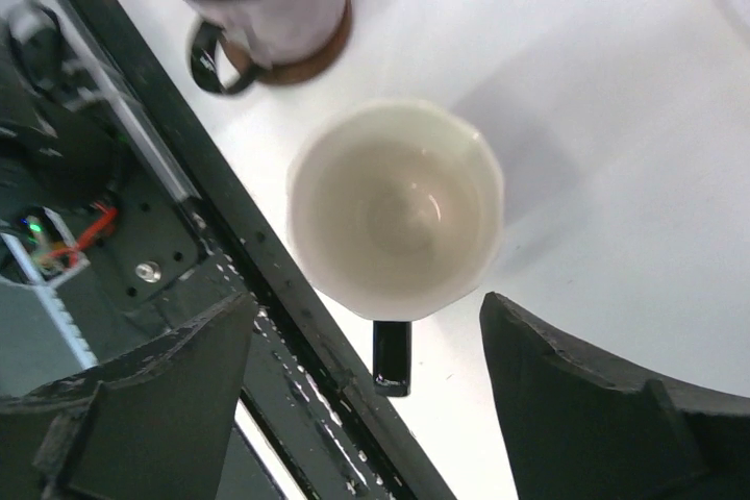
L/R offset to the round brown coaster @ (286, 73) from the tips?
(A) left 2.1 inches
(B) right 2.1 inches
A
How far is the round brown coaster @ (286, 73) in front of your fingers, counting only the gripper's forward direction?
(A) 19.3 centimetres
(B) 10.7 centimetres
A
